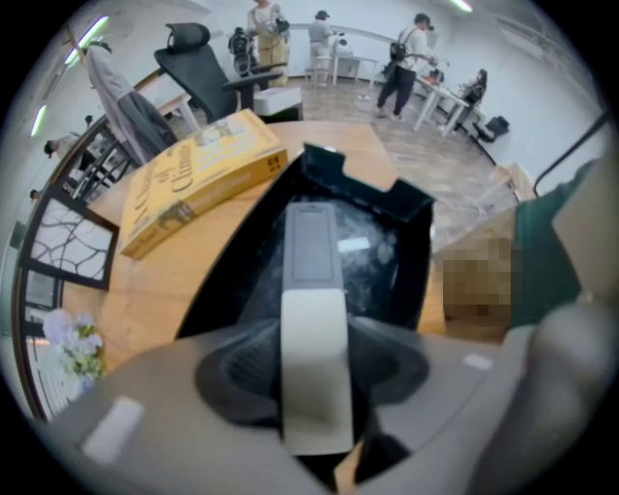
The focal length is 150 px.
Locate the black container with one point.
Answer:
[417,215]

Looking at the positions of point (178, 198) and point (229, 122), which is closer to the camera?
point (178, 198)

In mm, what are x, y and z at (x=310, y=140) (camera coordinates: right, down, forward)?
(-1, -159, 187)

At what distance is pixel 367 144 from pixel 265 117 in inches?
26.10

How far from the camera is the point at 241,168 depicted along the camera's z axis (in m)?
0.130

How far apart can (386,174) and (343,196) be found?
0.080 metres

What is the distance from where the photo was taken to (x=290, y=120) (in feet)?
1.980

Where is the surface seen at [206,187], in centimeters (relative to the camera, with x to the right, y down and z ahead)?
(-10.7, -6.2, 12.3)

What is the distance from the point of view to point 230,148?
0.457 ft

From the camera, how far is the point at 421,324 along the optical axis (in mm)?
116

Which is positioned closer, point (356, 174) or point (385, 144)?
point (356, 174)

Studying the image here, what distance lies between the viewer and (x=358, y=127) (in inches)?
8.15

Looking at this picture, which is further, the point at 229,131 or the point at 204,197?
the point at 229,131

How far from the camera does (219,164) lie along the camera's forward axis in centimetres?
13.0

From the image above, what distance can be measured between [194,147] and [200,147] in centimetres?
1.3

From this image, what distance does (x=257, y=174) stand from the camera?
14.7 centimetres

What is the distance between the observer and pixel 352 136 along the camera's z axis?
19.5cm

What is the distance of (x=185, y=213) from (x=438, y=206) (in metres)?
1.630

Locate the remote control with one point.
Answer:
(311, 290)
